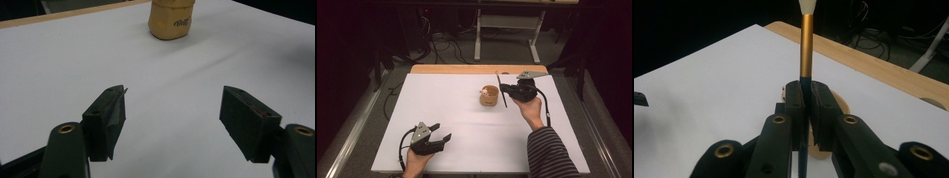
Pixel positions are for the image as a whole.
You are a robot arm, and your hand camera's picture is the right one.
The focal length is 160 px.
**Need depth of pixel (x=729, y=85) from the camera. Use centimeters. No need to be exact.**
37 centimeters

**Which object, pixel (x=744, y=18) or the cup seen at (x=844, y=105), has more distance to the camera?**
pixel (x=744, y=18)

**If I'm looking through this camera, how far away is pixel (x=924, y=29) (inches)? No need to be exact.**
59 inches

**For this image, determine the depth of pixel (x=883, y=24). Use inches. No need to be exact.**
62 inches

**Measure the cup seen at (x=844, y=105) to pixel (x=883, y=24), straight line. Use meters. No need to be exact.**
1.75 meters

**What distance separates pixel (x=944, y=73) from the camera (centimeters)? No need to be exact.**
125 centimeters

